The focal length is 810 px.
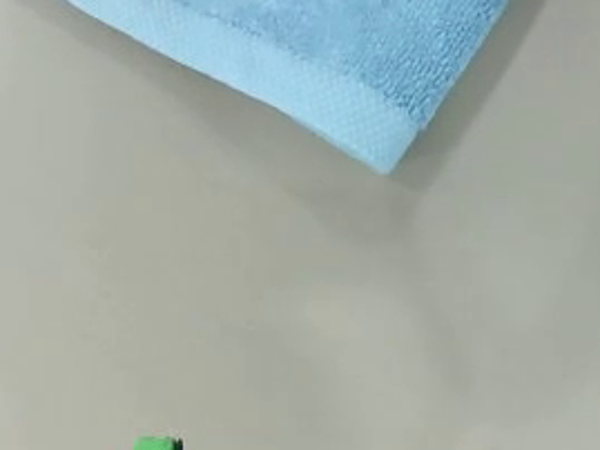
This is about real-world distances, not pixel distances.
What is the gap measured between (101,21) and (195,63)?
0.038 metres

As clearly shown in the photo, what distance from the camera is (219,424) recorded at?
10.76 inches

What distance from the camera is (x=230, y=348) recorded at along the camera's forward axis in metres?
0.272

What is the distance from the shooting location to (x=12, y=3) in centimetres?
27.5

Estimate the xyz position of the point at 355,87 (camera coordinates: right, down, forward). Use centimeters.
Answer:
(1.8, -4.6, 26.7)

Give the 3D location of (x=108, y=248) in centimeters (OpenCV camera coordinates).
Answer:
(-6.6, 0.8, 27.4)

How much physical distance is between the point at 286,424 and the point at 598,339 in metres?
0.112

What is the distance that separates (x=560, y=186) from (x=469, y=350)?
6.4 cm

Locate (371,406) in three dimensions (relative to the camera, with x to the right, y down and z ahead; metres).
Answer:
(0.023, 0.062, 0.270)

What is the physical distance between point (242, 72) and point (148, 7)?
0.134 feet

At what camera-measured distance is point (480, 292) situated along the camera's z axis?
267 millimetres

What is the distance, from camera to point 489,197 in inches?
10.46

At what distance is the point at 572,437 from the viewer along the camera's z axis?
0.873 feet

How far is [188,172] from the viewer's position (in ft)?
0.892

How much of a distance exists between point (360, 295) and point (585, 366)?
3.24 inches

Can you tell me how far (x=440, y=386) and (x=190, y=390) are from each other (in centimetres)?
8.5

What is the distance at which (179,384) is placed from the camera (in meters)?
0.274

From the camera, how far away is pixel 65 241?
0.903 feet
